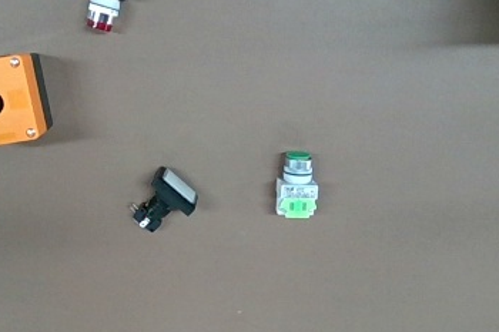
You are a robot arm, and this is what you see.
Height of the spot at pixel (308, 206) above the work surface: 2.7 cm
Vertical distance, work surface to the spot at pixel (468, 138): 0.0 cm
